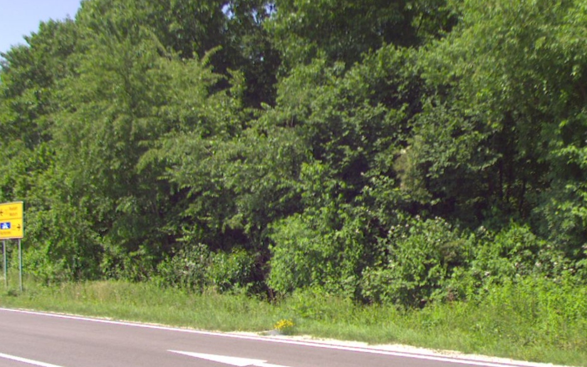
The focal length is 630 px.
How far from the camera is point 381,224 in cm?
1677

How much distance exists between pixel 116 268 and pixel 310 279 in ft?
36.1

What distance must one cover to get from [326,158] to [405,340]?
29.0 feet

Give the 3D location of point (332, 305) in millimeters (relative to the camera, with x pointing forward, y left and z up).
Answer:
(13854, -869, -2673)

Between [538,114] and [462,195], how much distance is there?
2827 mm

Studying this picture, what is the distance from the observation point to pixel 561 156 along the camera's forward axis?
13337 mm

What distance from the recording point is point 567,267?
13.1 m

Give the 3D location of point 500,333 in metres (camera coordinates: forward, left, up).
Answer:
(10.98, -3.71, -2.61)

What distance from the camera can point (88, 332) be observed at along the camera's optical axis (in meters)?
12.3

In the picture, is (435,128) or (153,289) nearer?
(435,128)

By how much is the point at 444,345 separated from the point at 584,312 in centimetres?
289

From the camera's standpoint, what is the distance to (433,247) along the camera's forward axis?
14955 millimetres

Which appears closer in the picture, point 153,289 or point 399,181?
point 399,181

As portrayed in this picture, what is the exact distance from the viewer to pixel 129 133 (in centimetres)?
2155

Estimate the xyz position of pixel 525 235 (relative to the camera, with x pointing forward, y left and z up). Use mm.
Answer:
(13853, -5165, -1122)

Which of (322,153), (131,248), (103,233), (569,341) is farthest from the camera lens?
(103,233)

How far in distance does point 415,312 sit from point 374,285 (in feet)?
8.84

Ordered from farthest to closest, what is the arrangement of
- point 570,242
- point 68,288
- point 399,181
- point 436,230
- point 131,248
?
point 131,248 → point 68,288 → point 399,181 → point 436,230 → point 570,242

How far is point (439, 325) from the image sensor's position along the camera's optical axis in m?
11.8

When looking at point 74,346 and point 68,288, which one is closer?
point 74,346

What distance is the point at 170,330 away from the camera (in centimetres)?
1248

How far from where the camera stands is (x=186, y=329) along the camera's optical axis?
12682 mm

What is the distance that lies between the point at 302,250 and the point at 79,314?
650 centimetres
